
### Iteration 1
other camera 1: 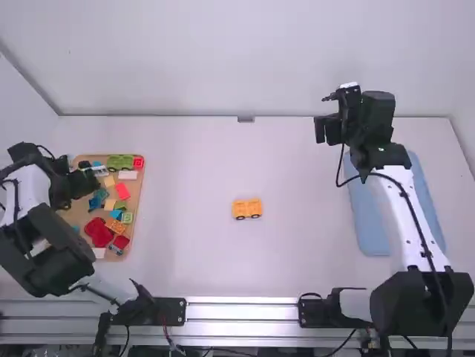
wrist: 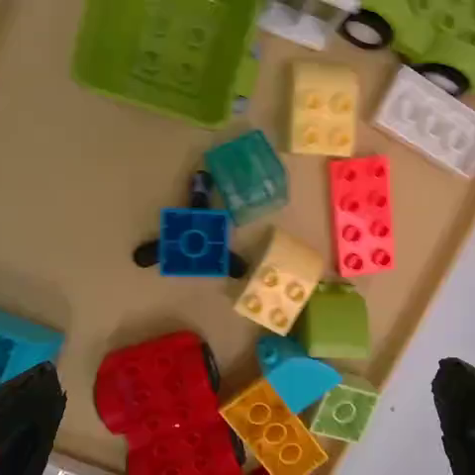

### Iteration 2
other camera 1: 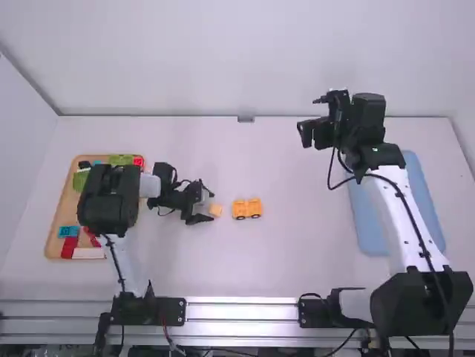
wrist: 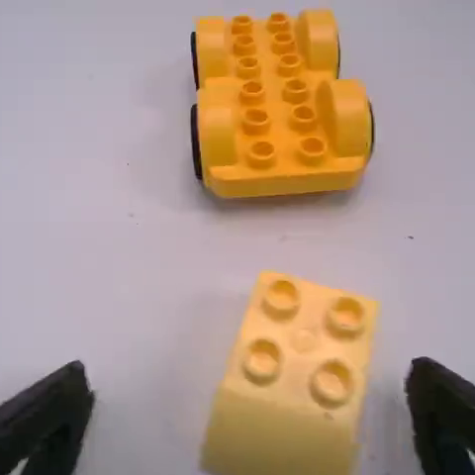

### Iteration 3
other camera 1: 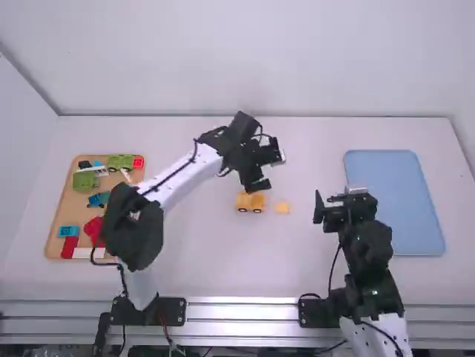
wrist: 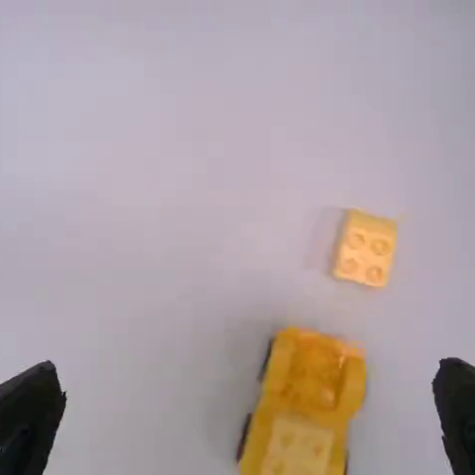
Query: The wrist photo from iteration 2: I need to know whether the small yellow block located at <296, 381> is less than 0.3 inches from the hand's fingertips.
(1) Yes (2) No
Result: (2)
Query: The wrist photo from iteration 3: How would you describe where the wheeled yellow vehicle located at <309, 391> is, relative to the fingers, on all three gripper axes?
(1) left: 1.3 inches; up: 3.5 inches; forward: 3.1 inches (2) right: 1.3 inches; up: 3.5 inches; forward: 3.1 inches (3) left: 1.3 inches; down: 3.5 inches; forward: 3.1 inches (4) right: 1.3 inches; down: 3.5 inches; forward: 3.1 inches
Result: (4)
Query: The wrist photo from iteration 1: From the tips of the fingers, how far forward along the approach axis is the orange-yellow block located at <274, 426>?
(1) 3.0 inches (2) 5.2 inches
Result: (1)
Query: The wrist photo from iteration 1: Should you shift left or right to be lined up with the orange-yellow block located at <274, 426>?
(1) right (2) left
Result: (1)
